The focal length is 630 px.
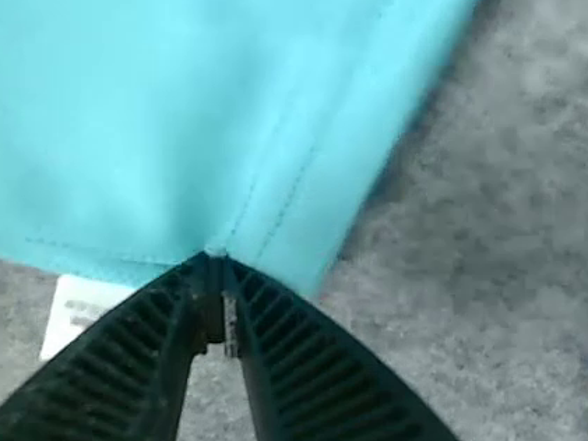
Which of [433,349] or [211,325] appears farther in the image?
[433,349]

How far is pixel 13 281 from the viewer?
0.14 m

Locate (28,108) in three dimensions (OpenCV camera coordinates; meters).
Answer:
(-0.049, -0.021, 0.115)

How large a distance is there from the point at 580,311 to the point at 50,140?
0.12 metres

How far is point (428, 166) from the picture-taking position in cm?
12.4

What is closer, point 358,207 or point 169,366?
point 169,366

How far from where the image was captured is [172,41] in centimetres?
10.9

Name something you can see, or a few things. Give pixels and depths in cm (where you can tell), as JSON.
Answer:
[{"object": "white label", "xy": [83, 314]}, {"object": "teal shirt", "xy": [105, 48], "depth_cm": 11.0}]

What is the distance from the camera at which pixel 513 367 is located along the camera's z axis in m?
0.15

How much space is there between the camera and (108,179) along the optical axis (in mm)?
121

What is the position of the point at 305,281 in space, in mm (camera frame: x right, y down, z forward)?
(2, 12, 131)

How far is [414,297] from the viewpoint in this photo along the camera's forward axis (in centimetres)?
13.9

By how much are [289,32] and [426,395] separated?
0.299 ft

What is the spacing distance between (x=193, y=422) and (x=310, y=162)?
77 millimetres

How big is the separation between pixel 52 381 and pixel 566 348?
108 mm

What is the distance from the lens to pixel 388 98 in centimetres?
11.2

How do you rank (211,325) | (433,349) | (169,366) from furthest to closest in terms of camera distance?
(433,349), (211,325), (169,366)

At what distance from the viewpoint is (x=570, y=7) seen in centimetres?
11.0
